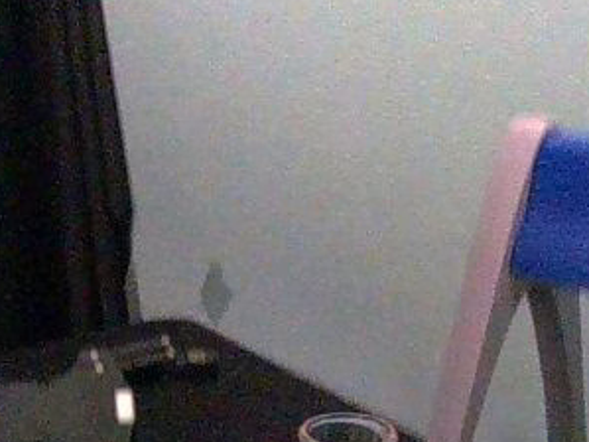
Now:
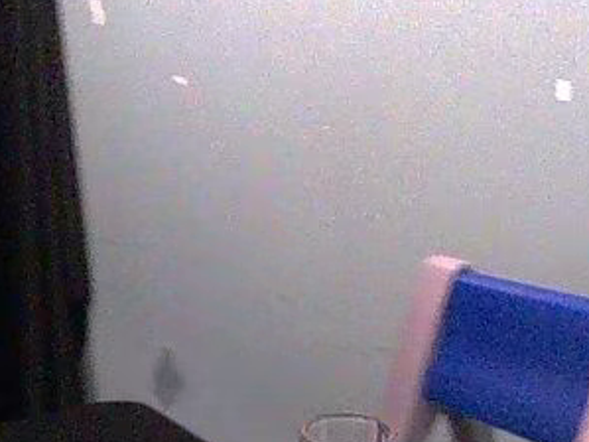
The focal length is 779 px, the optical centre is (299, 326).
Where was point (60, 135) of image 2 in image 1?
[93, 43]
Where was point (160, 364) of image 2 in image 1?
[207, 277]
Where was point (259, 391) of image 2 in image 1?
[312, 296]
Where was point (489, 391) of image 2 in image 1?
[585, 258]
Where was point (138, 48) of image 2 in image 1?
out of view
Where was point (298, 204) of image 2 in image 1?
[352, 93]
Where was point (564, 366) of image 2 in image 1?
out of view
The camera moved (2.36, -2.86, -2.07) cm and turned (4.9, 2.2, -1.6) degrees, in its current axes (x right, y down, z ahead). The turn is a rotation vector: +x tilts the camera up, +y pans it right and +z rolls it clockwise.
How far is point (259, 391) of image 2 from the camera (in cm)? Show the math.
Same point in image 1: (312, 296)
Lens distortion: small
Without the rotation = (312, 296) rotated by (-4.9, -2.2, 1.6) degrees = (282, 363)
Shift in y = 363 - 391 = -28 px
Pixels from centre = 363 - 326 = 37 px
Depth = (focal length * move down - pixels from centre * move ahead) / shift = (779 * (-2.86) - 37 * (-2.07)) / (-28) = (-2227.94 - (-76.59)) / (-28) = -2151.35 / (-28) = 76.8 cm
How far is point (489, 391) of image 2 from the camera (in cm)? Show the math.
Same point in image 1: (585, 258)
Lens distortion: small
Without the rotation = (585, 258) rotated by (-4.9, -2.2, 1.6) degrees = (551, 333)
Shift in x = 551 - 489 = 62 px
Pixels from centre = 551 - 299 = 252 px
Depth = (focal length * move right - pixels from centre * move ahead) / shift = (779 * 2.36 - 252 * (-2.07)) / 62 = (1838.44 - (-521.64)) / 62 = 2360.08 / 62 = 38.1 cm
